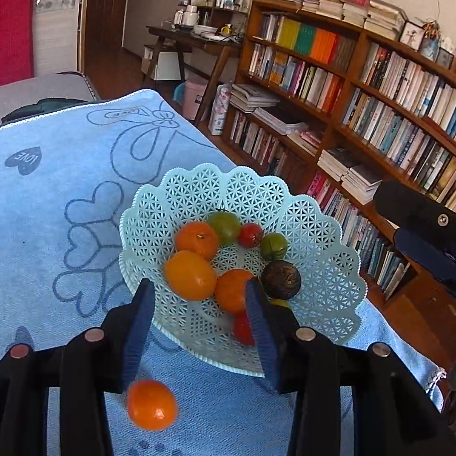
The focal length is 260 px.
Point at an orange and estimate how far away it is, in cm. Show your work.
Position in the image: (189, 274)
Edges: (171, 257), (210, 296)
Apparent span = √((210 − 171)² + (296 − 257)²) = 55 px
Actual span ≈ 4.3 cm
Distance from the camera = focal length × actual span / apparent span = 260 × 4.3 / 55 = 20.3 cm
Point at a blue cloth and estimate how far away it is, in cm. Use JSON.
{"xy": [5, 222], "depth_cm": 23.9}
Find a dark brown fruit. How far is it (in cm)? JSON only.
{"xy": [281, 279], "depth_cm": 22.0}
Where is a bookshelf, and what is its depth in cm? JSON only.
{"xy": [338, 133], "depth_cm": 116.8}
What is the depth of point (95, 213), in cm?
27.2
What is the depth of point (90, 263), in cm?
23.0
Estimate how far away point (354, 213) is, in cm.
119.8
